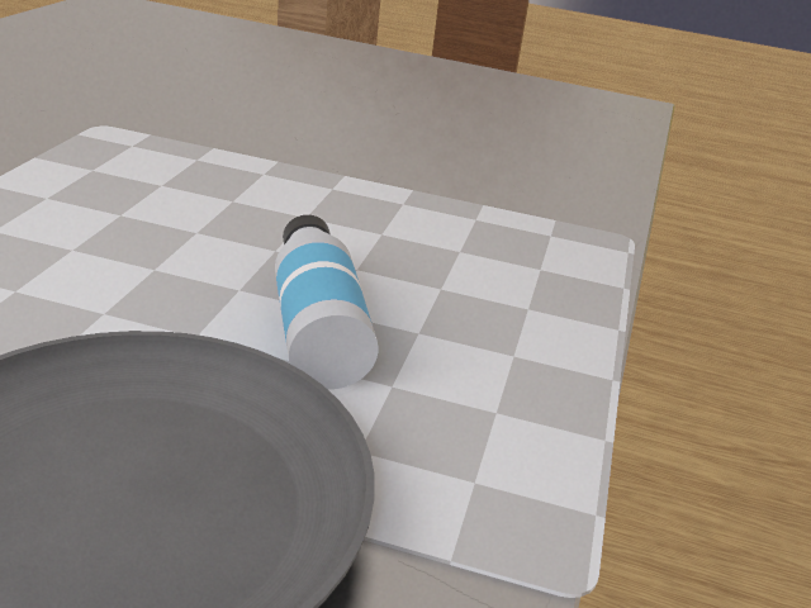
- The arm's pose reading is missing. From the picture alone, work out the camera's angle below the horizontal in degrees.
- 31 deg
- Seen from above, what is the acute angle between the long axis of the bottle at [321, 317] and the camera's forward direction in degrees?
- 15 deg
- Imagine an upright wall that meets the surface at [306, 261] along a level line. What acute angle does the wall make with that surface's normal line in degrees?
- 23 deg
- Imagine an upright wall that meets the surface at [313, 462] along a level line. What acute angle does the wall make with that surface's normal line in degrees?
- 21 deg
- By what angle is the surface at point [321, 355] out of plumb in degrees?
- 0 deg
